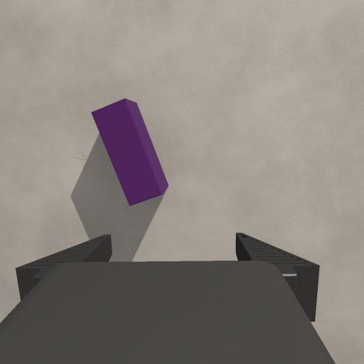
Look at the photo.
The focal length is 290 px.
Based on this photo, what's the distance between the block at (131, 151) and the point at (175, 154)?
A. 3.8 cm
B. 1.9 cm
A
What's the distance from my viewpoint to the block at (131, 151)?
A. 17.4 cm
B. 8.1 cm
A
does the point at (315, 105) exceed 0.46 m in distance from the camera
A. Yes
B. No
B
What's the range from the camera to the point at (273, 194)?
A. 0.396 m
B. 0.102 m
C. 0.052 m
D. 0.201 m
D
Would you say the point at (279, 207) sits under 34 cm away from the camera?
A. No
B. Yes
B
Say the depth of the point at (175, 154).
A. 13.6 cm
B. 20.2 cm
B
